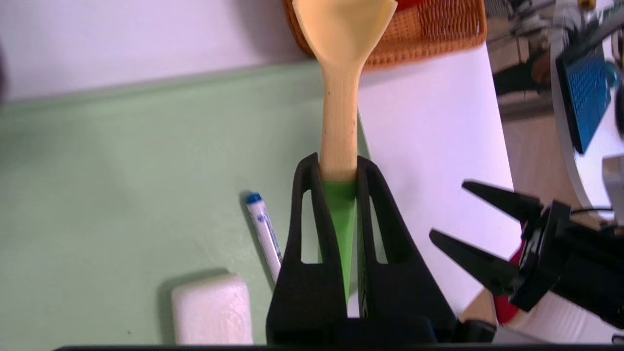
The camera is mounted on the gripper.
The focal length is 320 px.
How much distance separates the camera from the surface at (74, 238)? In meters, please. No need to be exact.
About 0.23 m
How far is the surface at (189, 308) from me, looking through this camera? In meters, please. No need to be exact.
About 0.25 m
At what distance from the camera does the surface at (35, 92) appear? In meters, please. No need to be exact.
About 0.22 m
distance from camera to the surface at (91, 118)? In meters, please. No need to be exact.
About 0.24 m
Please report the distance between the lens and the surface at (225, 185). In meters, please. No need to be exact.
About 0.30 m
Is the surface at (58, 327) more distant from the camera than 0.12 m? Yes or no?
Yes
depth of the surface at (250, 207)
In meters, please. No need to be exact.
About 0.30 m
